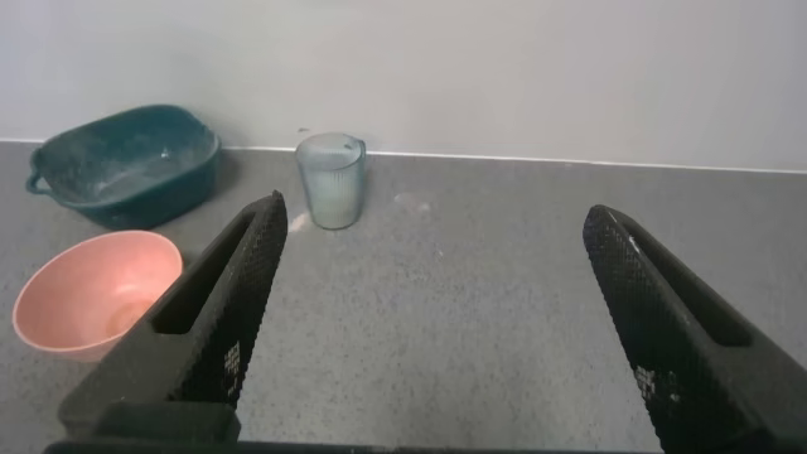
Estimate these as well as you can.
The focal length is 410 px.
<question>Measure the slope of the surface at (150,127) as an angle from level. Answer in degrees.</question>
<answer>56</answer>
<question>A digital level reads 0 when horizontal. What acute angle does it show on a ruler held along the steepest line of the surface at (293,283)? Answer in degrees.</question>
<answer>0</answer>
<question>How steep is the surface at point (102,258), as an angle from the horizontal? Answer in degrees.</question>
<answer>69</answer>
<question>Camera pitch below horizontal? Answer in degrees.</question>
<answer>45</answer>
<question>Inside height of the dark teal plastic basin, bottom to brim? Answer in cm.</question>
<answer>7.0</answer>
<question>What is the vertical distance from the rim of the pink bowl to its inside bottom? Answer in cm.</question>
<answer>6.7</answer>
